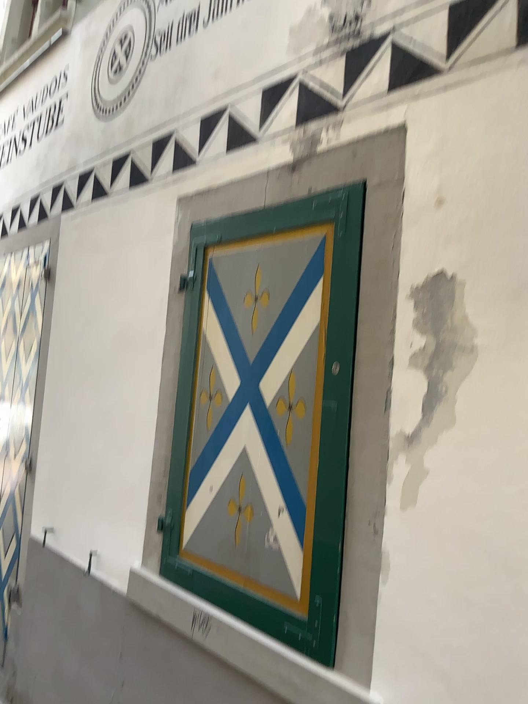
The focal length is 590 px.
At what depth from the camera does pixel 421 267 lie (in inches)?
66.9

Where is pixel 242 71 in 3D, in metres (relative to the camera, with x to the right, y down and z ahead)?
(-0.09, -1.14, 2.45)

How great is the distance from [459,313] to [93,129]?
110 inches

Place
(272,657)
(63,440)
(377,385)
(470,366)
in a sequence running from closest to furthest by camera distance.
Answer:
(470,366) → (377,385) → (272,657) → (63,440)

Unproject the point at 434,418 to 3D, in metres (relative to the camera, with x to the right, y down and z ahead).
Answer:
(0.47, 0.20, 1.61)

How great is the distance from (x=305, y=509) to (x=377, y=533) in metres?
0.28

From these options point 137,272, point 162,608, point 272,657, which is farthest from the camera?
point 137,272

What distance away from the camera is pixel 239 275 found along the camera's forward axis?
2.33 meters

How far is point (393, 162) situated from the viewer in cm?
181

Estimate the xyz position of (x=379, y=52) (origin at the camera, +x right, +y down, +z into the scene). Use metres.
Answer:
(0.38, -0.95, 1.90)

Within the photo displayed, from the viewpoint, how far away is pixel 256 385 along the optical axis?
2.16m

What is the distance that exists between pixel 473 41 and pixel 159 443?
1.92 metres

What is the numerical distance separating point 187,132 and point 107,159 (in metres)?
0.81

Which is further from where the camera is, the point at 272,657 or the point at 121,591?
the point at 121,591

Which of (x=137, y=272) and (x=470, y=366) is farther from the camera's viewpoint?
(x=137, y=272)

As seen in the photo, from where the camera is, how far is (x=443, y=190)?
1.67 m

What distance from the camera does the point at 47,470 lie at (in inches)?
133

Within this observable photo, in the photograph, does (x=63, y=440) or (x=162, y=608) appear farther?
(x=63, y=440)

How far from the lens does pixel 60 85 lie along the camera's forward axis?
4215mm

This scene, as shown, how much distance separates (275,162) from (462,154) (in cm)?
80

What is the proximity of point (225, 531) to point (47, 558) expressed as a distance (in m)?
1.51

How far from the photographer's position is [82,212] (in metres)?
3.47

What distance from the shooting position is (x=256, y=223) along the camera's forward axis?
2285mm
